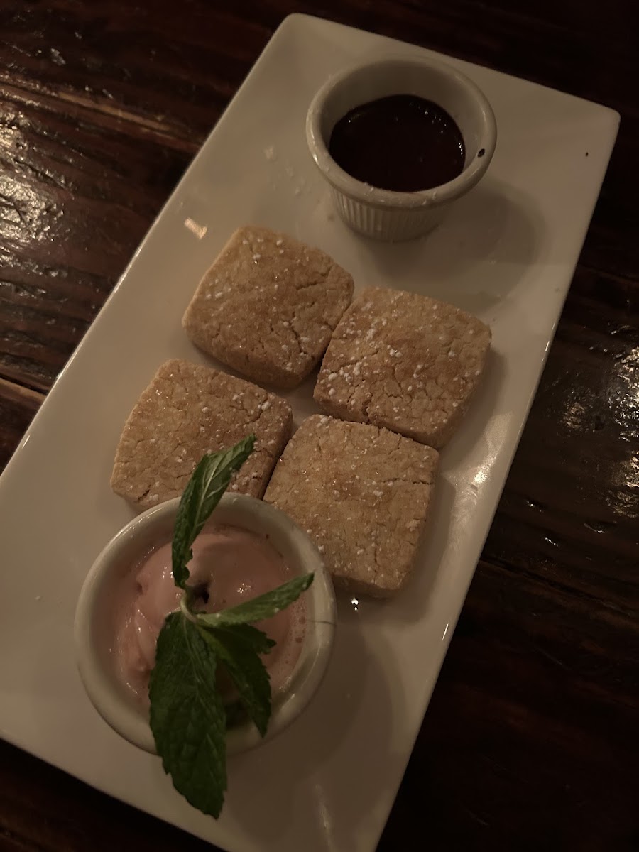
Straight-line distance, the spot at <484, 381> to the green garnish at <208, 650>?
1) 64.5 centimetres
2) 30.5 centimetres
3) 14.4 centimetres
3)

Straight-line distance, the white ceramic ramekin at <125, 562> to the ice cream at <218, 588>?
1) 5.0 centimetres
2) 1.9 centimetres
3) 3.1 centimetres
3)

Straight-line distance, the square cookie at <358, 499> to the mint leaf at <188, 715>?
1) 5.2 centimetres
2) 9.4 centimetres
2)

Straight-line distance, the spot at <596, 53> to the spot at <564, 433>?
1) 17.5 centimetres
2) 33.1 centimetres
1)

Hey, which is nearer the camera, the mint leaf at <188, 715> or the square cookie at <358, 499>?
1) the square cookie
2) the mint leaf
2)

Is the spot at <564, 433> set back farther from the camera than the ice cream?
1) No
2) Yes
2)

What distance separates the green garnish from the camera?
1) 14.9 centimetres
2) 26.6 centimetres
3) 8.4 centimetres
2)

